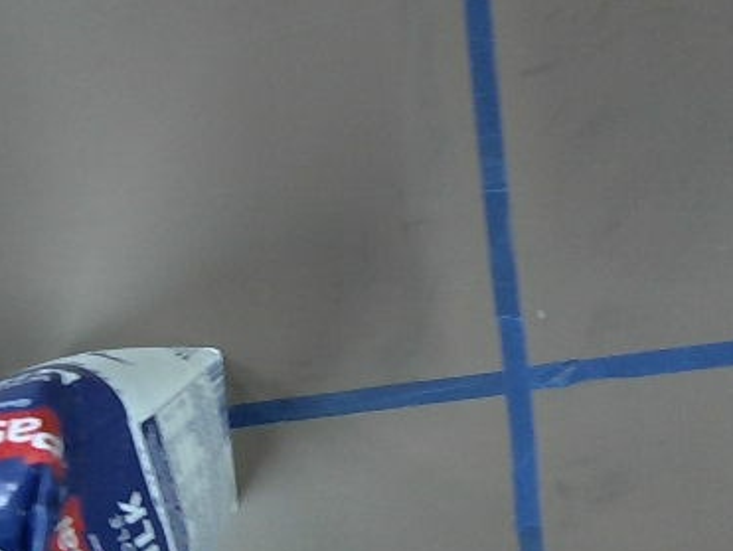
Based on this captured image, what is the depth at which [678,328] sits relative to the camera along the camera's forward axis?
37.0 centimetres

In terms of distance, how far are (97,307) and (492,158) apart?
0.553ft

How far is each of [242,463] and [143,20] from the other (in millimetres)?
182

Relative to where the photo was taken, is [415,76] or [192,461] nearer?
[192,461]

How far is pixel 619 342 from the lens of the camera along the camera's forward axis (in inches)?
14.57

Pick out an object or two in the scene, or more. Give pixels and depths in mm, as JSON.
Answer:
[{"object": "milk", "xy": [74, 526], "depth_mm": 219}]

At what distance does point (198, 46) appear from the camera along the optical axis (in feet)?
1.165

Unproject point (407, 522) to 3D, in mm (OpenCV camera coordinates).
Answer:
(17, 103, 378)

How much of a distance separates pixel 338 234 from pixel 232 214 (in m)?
0.043

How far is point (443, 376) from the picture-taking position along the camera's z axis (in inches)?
14.60

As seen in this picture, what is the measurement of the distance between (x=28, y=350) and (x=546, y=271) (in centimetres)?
21.3

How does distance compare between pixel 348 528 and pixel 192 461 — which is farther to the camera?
pixel 348 528

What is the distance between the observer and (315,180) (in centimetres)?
36.1

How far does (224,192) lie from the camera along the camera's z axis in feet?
1.186

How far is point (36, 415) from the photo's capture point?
21.1cm

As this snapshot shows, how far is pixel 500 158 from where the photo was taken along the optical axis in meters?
0.362

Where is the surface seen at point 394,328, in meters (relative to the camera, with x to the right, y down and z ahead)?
(0.011, 0.022, 0.368)

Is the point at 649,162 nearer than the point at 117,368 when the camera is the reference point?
No
